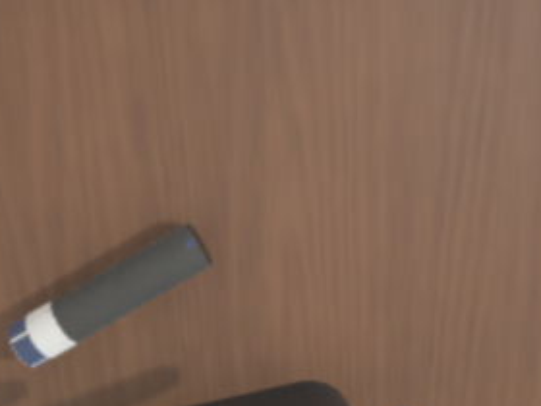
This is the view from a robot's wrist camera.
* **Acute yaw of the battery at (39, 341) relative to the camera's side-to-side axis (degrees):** 28 degrees
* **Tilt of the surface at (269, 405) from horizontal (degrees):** 90 degrees
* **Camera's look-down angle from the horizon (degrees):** 70 degrees
